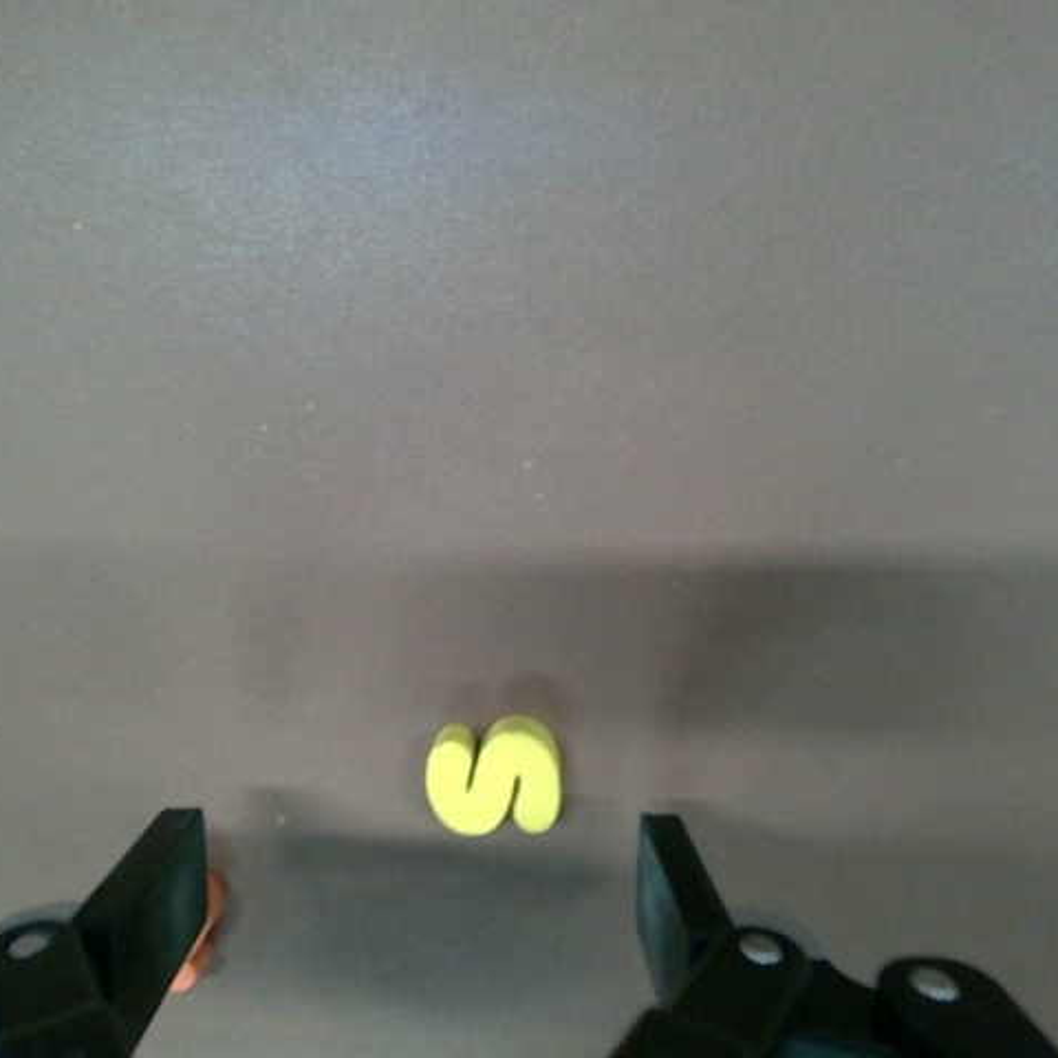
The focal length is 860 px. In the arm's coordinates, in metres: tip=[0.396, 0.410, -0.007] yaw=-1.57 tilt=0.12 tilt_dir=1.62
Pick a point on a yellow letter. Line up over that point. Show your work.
Yellow letter: at (470, 783)
Where the gripper would land: (432, 829)
Offset right in the image ≈ 0.009 m
Offset up in the image ≈ 0.013 m
Image right, in the arm's axes = (cos(yaw), sin(yaw)) = (cos(-1.57), sin(-1.57)) = (0.001, -1.000)
Image up, in the arm's axes = (-sin(yaw), cos(yaw)) = (1.000, 0.001)
Move = offset right × image right + offset up × image up = 0.009 × (0.001, -1.000) + 0.013 × (1.000, 0.001) = (0.013, -0.009) m
Target = tip + move = (0.396, 0.410) + (0.013, -0.009) = (0.409, 0.401) m
Distance to move = √(0.013² + (-0.009)²) = 0.016 m
Lined up before moving (within 0.02 m)? 0.016 < 0.02, so yes
